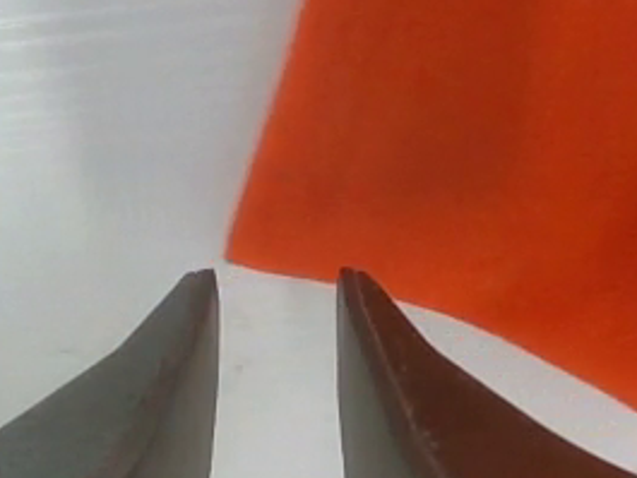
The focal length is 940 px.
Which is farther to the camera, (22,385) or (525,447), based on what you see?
(22,385)

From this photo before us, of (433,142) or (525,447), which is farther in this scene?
(433,142)

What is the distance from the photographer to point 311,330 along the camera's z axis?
0.19 m

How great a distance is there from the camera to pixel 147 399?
98 mm

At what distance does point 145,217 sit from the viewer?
0.570 feet

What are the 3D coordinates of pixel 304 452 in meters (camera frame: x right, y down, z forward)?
(-0.003, 0.048, 0.212)

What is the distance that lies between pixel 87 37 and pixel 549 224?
0.283 feet

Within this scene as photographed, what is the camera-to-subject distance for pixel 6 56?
6.07 inches

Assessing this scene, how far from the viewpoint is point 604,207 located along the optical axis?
16.6cm

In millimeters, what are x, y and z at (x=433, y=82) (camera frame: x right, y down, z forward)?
(19, -26, 154)

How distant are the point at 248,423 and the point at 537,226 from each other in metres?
0.08

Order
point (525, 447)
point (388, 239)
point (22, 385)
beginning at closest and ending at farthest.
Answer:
point (525, 447) → point (388, 239) → point (22, 385)

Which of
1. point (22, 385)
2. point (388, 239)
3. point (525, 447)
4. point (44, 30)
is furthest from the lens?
point (22, 385)

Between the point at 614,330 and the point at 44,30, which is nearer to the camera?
the point at 44,30

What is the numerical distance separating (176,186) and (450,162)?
4.9cm

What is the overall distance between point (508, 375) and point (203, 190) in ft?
0.25

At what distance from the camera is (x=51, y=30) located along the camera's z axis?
15.2 centimetres

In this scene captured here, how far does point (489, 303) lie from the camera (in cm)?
17.9

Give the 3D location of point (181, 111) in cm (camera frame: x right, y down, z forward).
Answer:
(-2.4, -2.2, 16.1)

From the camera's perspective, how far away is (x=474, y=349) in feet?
0.64

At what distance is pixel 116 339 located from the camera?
19.1cm
